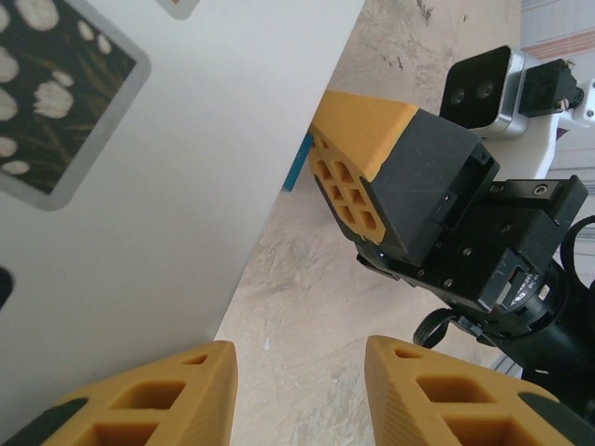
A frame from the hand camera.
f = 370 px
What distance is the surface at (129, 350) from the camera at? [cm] Estimated at 7.6 cm.
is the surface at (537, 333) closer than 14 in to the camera Yes
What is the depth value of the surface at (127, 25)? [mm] About 70 mm.
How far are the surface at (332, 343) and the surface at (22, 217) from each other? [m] Straight line: 0.234 m.
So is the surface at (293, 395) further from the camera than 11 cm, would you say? Yes
